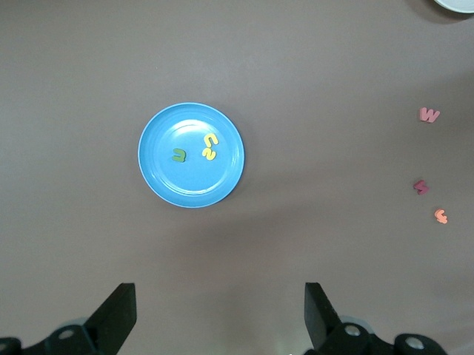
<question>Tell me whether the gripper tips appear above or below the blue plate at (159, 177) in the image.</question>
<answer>Below.</answer>
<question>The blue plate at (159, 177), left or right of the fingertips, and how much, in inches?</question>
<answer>Left by 5.7 inches.</answer>
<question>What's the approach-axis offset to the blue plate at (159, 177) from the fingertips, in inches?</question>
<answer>15.4 inches.</answer>
